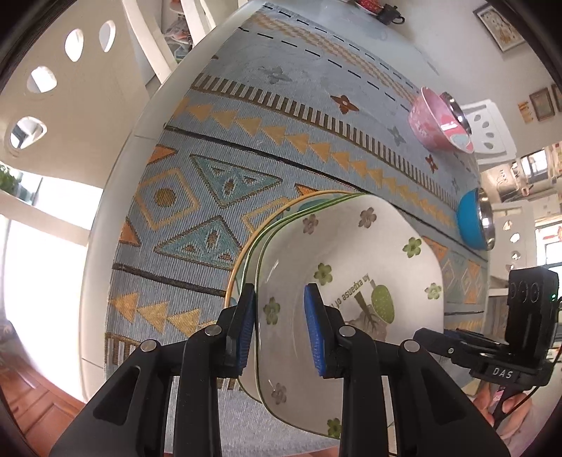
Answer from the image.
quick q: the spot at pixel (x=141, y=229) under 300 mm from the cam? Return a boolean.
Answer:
True
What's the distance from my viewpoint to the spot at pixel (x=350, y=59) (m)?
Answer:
I'd estimate 0.273 m.
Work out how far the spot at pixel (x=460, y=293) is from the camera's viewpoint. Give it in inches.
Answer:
The camera is 11.2 in from the spot at pixel (x=460, y=293).
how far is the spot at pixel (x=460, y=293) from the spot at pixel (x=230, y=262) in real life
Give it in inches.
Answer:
My estimate is 15.9 in.
